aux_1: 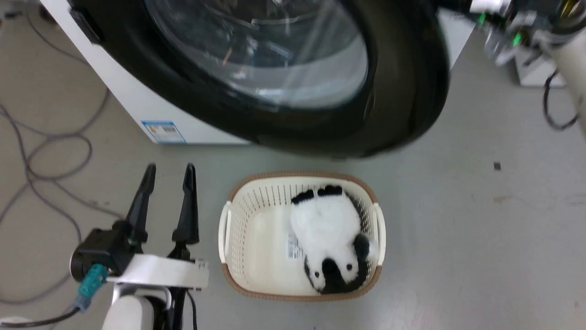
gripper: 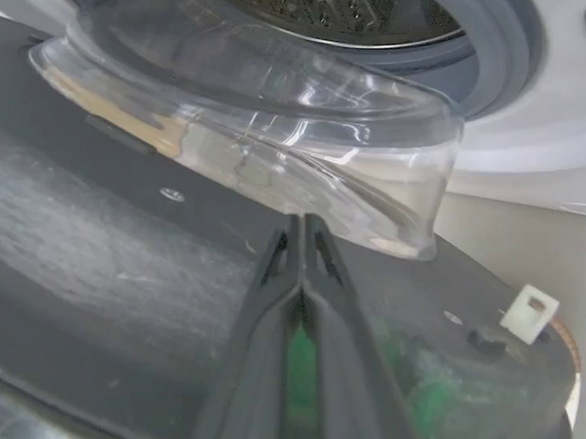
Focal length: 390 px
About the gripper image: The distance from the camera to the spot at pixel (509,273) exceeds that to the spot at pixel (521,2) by 44.2 cm.
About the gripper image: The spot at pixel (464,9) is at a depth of 16.1 cm.
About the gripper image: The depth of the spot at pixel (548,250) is 56.2 cm.
